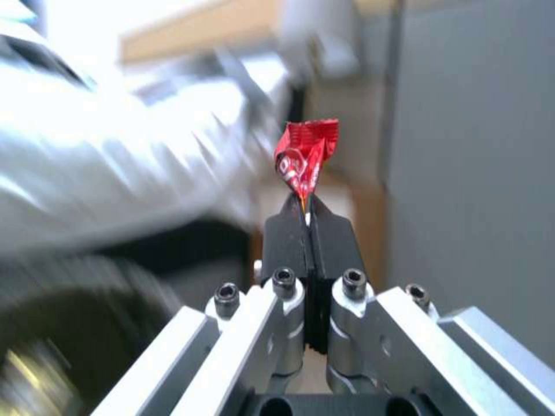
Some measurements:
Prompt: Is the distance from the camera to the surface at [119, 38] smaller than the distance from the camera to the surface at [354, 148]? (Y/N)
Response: N

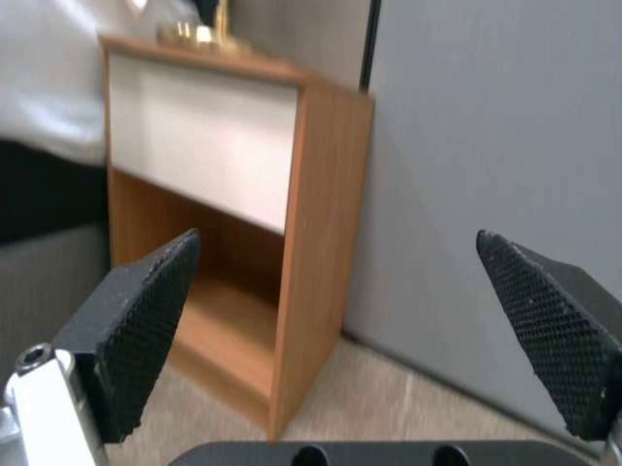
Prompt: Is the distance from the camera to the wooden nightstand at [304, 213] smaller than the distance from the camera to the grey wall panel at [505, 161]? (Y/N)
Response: Y

